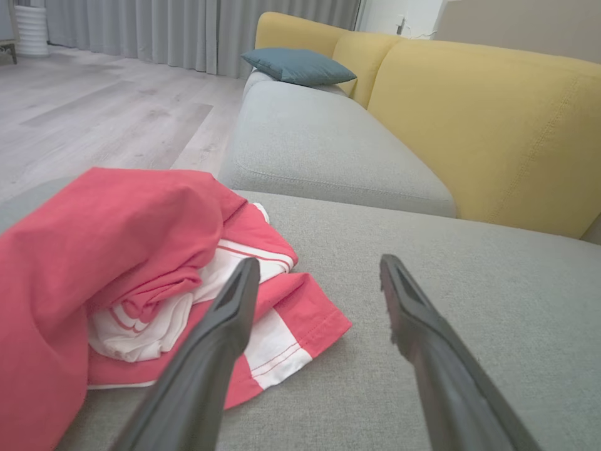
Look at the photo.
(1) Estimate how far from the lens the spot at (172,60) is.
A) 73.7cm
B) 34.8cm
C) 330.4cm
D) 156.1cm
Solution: C
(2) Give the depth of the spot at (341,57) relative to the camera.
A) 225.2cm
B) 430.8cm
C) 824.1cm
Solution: A
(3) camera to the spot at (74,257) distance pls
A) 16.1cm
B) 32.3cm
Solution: A
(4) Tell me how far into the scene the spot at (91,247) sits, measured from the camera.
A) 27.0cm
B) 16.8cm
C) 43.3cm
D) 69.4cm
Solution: B
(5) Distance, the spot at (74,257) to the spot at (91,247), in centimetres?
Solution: 0.9cm
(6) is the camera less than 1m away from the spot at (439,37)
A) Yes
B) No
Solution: B
